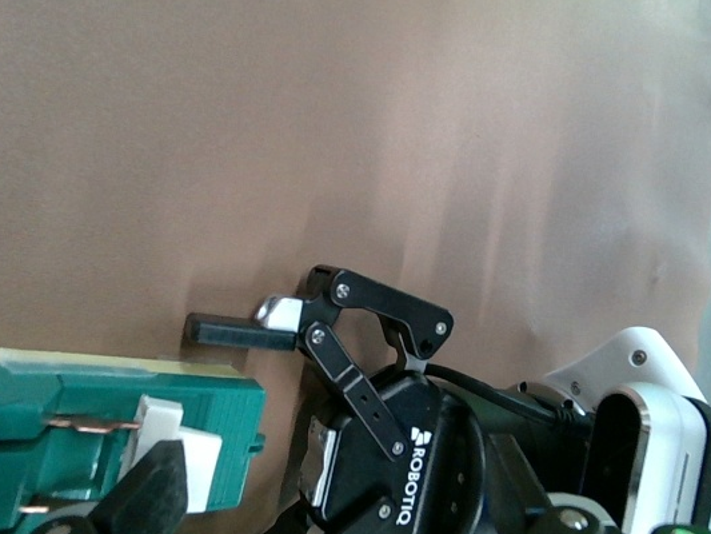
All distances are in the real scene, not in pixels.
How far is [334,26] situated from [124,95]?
0.094 m

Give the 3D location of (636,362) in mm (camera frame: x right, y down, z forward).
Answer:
(124, 42, 223)

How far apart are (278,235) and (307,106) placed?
56 millimetres

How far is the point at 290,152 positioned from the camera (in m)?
0.214

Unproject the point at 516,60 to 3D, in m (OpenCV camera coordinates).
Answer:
(0.096, -0.123, 0.301)

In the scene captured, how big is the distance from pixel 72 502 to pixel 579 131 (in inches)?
13.99

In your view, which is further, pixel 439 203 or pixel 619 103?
pixel 619 103

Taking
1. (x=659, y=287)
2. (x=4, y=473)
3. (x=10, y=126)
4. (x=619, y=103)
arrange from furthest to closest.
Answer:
(x=659, y=287), (x=619, y=103), (x=10, y=126), (x=4, y=473)

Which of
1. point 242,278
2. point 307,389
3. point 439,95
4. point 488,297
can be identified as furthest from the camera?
point 488,297

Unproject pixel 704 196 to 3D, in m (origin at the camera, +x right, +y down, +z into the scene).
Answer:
(0.369, -0.074, 0.529)

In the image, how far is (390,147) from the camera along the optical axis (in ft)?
0.811

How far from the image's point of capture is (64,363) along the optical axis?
0.514 feet

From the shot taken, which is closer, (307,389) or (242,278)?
(242,278)

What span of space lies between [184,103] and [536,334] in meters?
0.274

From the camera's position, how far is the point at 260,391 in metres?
0.185

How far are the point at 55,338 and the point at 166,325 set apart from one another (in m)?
0.036

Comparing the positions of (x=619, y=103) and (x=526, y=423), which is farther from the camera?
(x=619, y=103)

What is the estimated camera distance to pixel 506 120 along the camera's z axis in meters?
0.302

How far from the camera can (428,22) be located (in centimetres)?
25.2

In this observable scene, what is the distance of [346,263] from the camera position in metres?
0.241

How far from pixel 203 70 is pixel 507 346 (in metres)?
0.246

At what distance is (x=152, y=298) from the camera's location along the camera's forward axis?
187 mm

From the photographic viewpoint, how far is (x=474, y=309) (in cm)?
30.7
